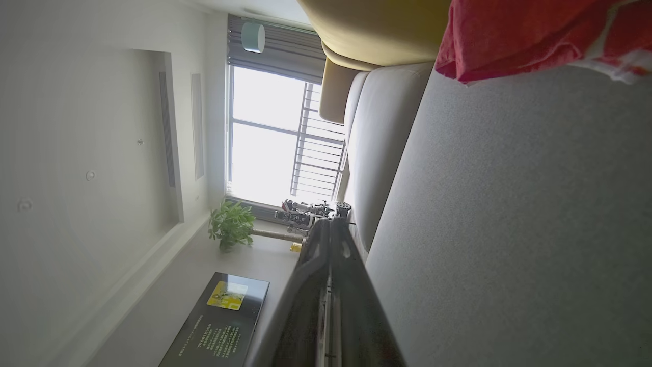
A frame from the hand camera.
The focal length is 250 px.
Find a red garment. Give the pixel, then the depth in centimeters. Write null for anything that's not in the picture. (514, 35), 14.6 cm
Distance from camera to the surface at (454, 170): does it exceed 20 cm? Yes
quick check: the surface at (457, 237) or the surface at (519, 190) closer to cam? The surface at (519, 190)
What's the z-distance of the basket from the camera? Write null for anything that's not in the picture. null
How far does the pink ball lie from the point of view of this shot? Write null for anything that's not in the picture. null
